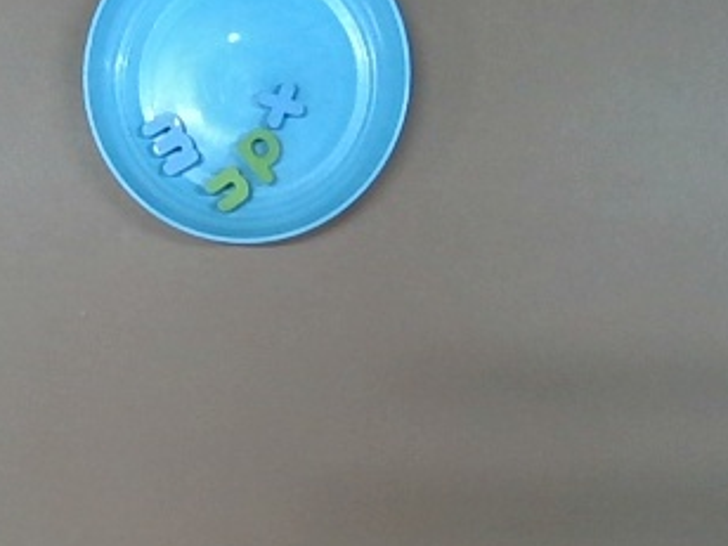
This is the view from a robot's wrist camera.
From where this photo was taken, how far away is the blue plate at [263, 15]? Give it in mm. The camera is 591 millimeters from the blue plate at [263, 15].
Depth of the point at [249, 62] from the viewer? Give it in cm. It's 59.1 centimeters away.
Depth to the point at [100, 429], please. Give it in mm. About 593 millimeters.
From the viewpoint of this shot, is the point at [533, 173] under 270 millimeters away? No.
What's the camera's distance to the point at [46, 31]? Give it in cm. 57.9 centimeters or so.
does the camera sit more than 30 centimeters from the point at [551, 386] Yes.
